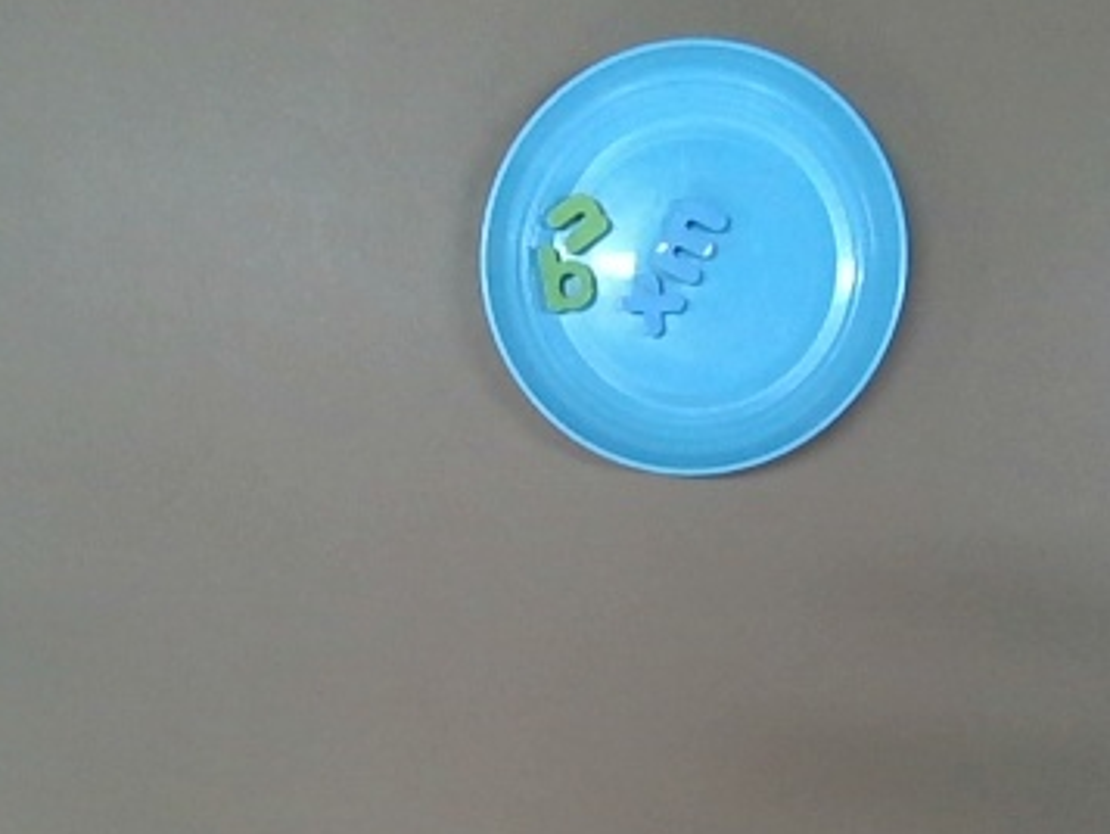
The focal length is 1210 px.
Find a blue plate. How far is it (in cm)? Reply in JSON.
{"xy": [691, 231], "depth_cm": 57.9}
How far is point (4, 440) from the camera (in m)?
0.618
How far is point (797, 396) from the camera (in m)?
0.579
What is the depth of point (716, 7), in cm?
56.7
